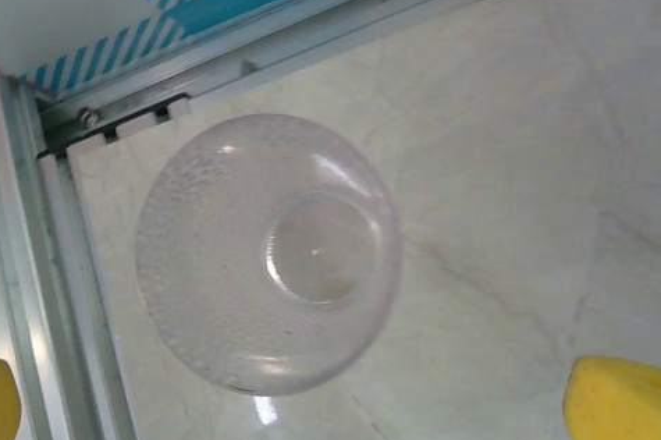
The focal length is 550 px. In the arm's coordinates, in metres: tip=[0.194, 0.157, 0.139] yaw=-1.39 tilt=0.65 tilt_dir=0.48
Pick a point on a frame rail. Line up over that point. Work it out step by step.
Frame rail: at (73, 308)
Where the gripper would land: (357, 322)
Error right in the picture: about -0.130 m
Error up in the picture: about 0.003 m
Picture right, in the arm's axes = (cos(yaw), sin(yaw)) = (cos(-1.39), sin(-1.39)) = (0.180, -0.984)
Picture up, in the arm's axes = (-sin(yaw), cos(yaw)) = (0.984, 0.180)
Move = error right * picture right + error up * picture up = -0.130 * (0.180, -0.984) + 0.003 * (0.984, 0.180) = (-0.020, 0.128) m
New position = tip + move = (0.194, 0.157) + (-0.020, 0.128) = (0.174, 0.285) m
Length of the move = sqrt((-0.020)^2 + 0.128^2) = 0.130 m
Lined up already (within 0.02 m)? 0.130 >= 0.02, so no
